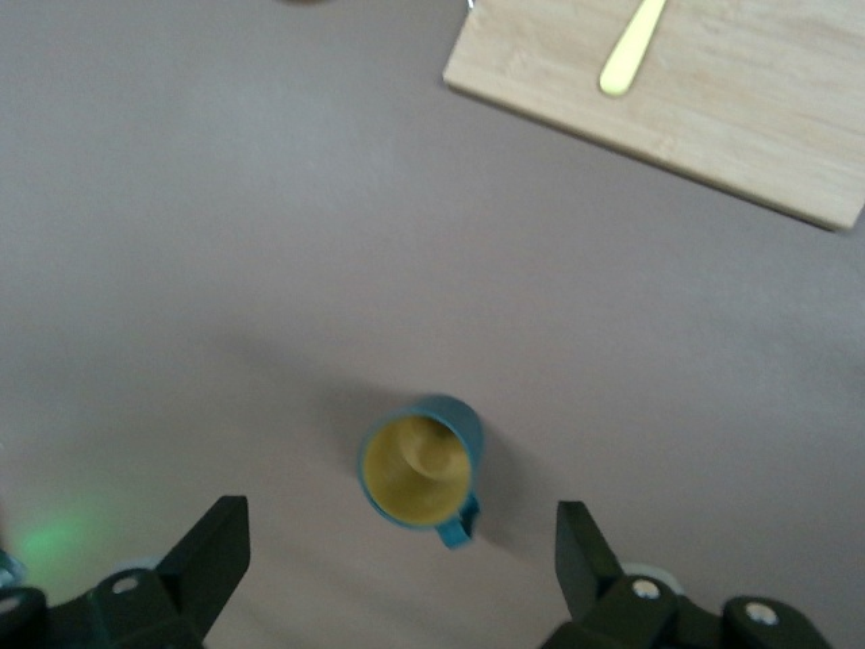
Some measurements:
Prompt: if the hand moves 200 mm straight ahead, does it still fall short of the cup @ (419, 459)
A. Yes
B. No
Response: A

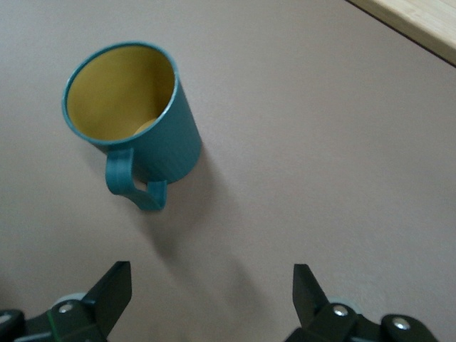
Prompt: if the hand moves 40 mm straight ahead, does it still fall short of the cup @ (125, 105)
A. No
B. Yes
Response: B

